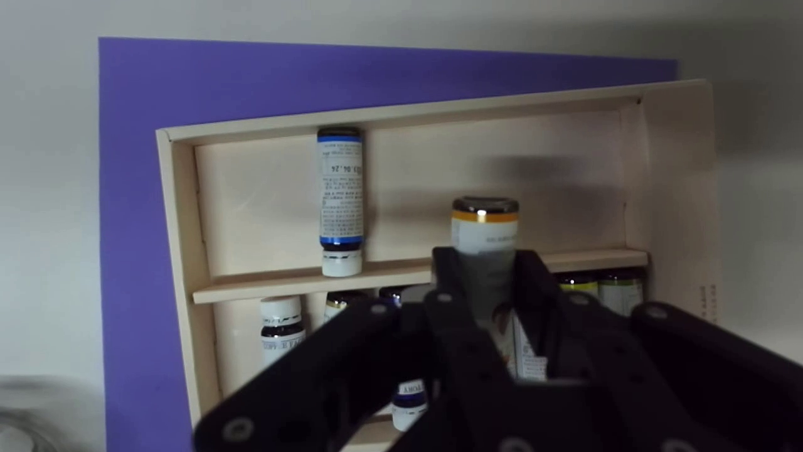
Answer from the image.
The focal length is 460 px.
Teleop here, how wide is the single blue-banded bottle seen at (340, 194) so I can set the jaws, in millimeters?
22 millimeters
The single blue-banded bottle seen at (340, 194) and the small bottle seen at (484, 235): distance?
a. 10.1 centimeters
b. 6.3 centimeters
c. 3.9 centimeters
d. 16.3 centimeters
a.
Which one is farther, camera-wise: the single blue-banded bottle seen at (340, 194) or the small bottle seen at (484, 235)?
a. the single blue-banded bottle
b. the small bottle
a.
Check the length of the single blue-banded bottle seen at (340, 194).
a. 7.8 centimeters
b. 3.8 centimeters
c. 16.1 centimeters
a.
